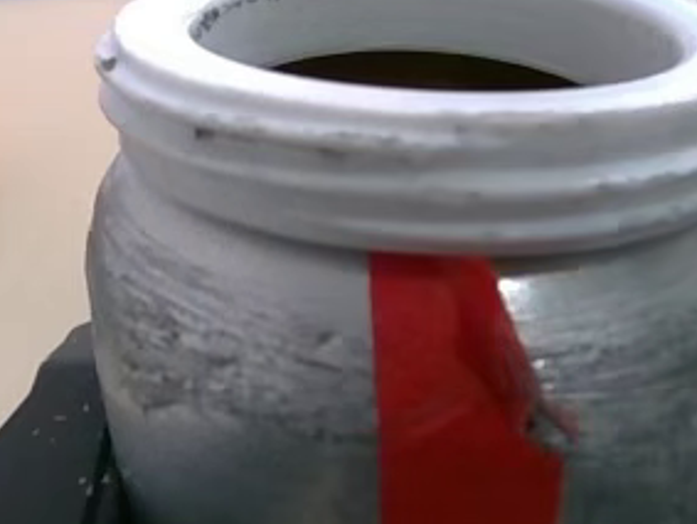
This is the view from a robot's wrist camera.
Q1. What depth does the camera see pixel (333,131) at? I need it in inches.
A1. ~2.1 in

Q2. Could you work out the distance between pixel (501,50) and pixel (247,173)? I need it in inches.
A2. ~1.1 in

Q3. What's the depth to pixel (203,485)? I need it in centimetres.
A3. ~6.0 cm

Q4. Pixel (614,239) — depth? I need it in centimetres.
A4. ~5.6 cm

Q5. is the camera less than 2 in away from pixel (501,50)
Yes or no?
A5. no

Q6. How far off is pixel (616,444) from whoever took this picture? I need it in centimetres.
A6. ~5.7 cm

